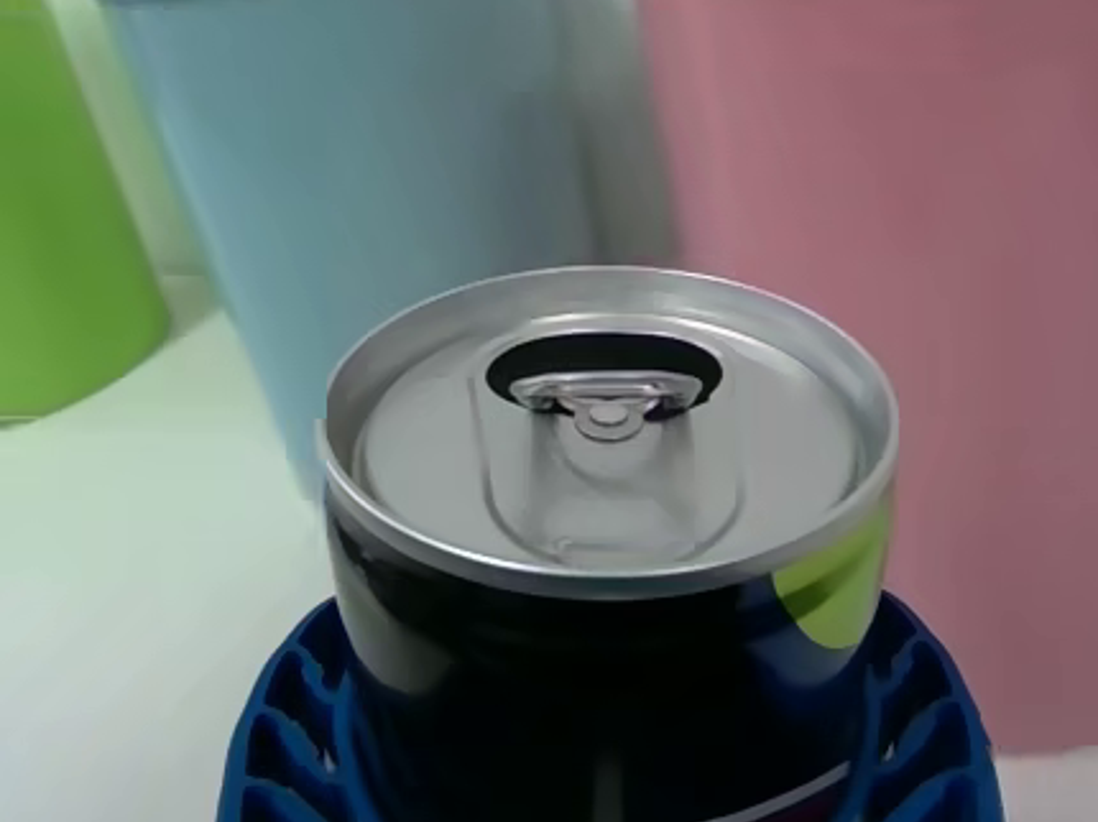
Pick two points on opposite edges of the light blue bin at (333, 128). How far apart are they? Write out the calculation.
Real size: about 14.4 cm
Opposite edges: (199, 234), (556, 82)
Size in the image = sqrt((556 - 199)^2 + (234 - 82)^2) = 388 px
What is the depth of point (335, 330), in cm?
36.1
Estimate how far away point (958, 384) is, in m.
0.23
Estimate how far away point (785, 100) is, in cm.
20.8
